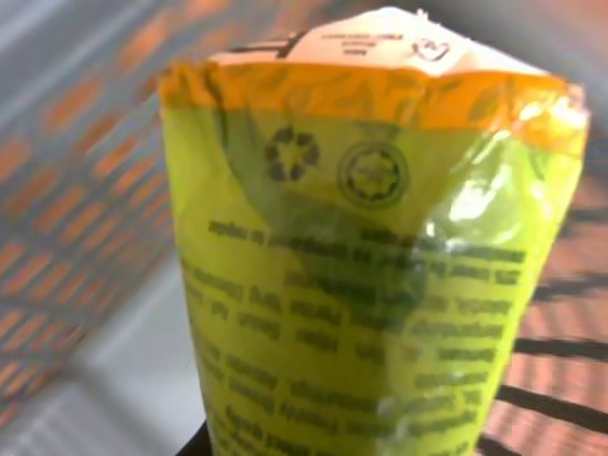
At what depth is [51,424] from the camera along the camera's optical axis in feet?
1.019

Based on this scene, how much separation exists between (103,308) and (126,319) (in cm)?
2.9

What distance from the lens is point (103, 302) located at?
0.296 m

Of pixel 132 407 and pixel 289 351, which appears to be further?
pixel 132 407

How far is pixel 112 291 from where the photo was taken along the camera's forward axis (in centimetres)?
29.5

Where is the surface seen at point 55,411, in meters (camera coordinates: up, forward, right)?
(-0.139, 0.312, -0.189)

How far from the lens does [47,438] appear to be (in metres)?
0.309

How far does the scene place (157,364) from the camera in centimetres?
32.6

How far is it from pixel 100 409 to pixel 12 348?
101 millimetres

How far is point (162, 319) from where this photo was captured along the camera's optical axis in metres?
0.332

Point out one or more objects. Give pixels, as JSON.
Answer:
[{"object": "yellow-green printed plastic packet", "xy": [373, 253]}]

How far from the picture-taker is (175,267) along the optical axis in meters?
0.340

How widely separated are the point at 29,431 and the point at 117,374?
0.072m

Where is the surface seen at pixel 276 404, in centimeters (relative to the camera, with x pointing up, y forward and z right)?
(-2.3, 5.4, -0.4)

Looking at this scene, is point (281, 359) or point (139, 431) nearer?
point (281, 359)

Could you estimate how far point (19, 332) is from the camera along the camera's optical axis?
0.785 feet

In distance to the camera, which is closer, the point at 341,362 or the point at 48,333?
the point at 341,362
